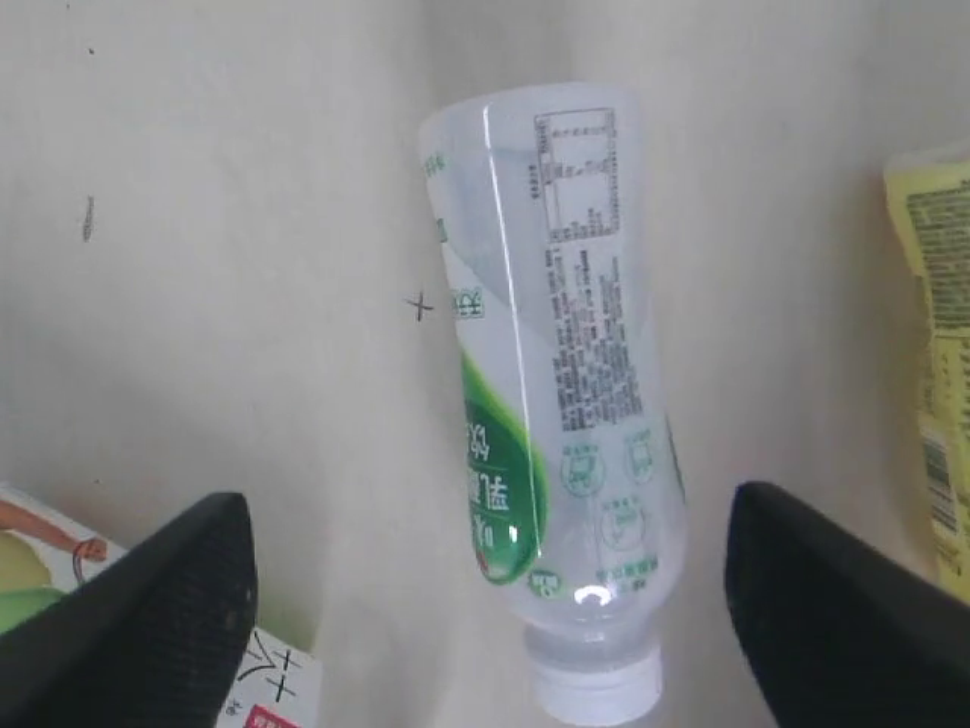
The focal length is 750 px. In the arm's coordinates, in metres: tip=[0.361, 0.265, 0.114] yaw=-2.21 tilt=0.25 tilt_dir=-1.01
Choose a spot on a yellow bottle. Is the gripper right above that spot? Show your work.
Yellow bottle: at (943, 423)
Spot straight below the gripper: (443, 382)
Error right in the image: about 0.161 m
Error up in the image: about -0.007 m
Image right, in the arm's axes = (cos(yaw), sin(yaw)) = (cos(-2.21), sin(-2.21)) = (-0.597, -0.803)
Image up, in the arm's axes = (-sin(yaw), cos(yaw)) = (0.803, -0.597)
Move = error right * image right + error up * image up = 0.161 * (-0.597, -0.803) + (-0.007) * (0.803, -0.597) = (-0.102, -0.125) m
Target = tip + move = (0.361, 0.265) + (-0.102, -0.125) = (0.259, 0.140) m
Distance to move = sqrt((-0.102)^2 + (-0.125)^2) = 0.161 m
Lined up (within 0.02 m)? 0.161 >= 0.02, so no
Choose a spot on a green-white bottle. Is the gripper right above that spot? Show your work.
Green-white bottle: at (555, 381)
Spot straight below the gripper: (443, 382)
Error right in the image: about 0.023 m
Error up in the image: about 0.014 m
Image right, in the arm's axes = (cos(yaw), sin(yaw)) = (cos(-2.21), sin(-2.21)) = (-0.597, -0.803)
Image up, in the arm's axes = (-sin(yaw), cos(yaw)) = (0.803, -0.597)
Move = error right * image right + error up * image up = 0.023 * (-0.597, -0.803) + 0.014 * (0.803, -0.597) = (-0.002, -0.027) m
Target = tip + move = (0.361, 0.265) + (-0.002, -0.027) = (0.359, 0.238) m
Distance to move = sqrt((-0.002)^2 + (-0.027)^2) = 0.027 m
Lined up (within 0.02 m)? 0.027 >= 0.02, so no
